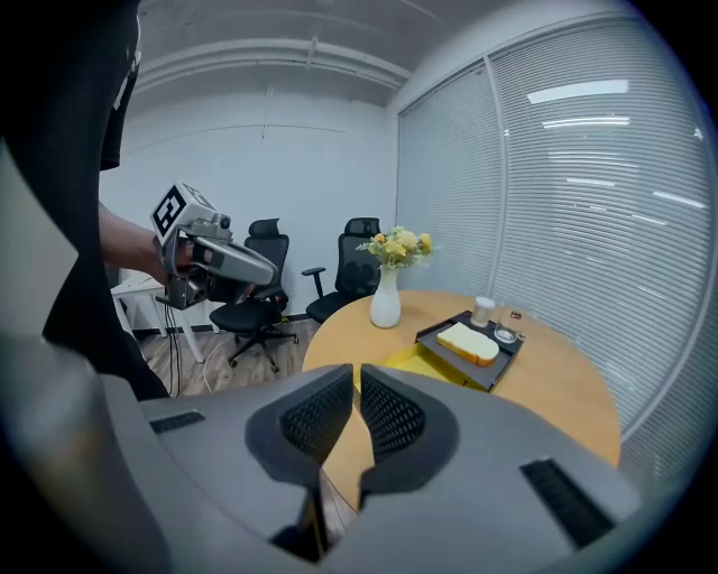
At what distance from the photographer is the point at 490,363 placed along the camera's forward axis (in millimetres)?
292

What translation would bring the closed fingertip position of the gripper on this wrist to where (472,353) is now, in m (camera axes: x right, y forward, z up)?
(0.250, 0.204, -0.099)

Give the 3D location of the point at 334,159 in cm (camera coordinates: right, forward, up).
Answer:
(-26.8, 154.9, 131.0)

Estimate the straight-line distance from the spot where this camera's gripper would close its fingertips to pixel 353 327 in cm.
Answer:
45.5

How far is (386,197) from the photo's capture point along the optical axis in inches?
71.82

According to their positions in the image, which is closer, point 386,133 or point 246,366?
point 246,366

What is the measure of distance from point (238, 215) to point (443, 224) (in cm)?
187.0

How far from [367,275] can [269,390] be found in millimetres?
1443

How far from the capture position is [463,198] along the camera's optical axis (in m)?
0.98

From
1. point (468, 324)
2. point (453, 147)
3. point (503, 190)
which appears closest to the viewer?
point (468, 324)

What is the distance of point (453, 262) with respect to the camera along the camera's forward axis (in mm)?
1150

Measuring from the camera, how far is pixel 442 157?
106.6cm

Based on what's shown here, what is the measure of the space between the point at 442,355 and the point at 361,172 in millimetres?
1931

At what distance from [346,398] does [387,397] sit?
0.103ft

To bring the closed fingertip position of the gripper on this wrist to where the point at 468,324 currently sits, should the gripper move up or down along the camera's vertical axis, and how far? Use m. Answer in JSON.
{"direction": "down", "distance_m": 0.066}

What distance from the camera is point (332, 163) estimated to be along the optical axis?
1553 mm

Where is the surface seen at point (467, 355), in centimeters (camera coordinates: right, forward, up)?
(23.4, 31.8, -15.9)

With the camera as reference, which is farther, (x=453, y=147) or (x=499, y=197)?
(x=453, y=147)

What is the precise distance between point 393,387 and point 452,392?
0.090ft

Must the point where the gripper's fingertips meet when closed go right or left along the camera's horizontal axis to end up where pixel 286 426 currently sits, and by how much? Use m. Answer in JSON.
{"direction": "left", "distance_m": 0.021}

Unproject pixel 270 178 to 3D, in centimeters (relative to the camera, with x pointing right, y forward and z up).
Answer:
(-88.3, 140.7, 103.7)

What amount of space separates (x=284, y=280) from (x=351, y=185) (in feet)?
4.13

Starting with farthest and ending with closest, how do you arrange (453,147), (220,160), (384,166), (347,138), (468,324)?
(384,166) > (347,138) > (220,160) > (453,147) > (468,324)

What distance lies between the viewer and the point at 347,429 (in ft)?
0.77

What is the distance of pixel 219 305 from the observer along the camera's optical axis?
1.52 meters

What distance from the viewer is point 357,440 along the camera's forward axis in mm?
218

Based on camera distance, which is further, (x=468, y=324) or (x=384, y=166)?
(x=384, y=166)
